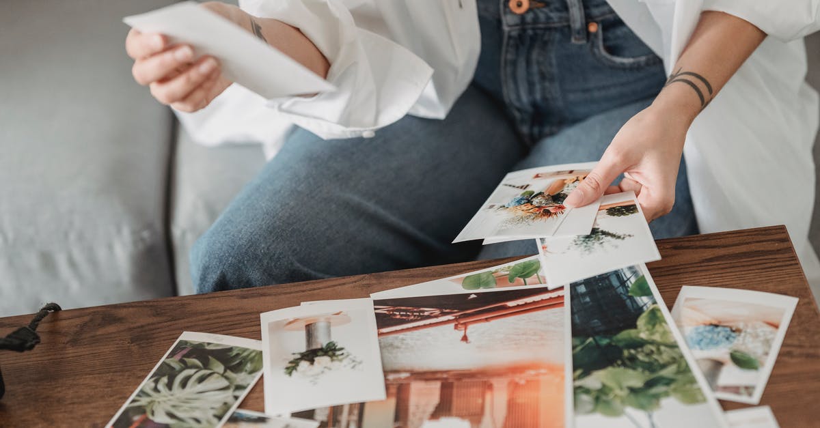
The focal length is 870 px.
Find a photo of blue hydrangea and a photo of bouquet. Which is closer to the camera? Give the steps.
Photo of blue hydrangea: pixel (733, 336), depth: about 60.9 cm
Photo of bouquet: pixel (532, 207), depth: about 73.4 cm
Depths: 60.9 < 73.4
Answer: photo of blue hydrangea
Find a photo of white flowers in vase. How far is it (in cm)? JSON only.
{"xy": [321, 355], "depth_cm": 65.1}
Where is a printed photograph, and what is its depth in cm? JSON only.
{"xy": [477, 280], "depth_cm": 69.8}
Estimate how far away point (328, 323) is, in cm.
67.7
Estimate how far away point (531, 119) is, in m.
1.009
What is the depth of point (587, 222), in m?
0.696
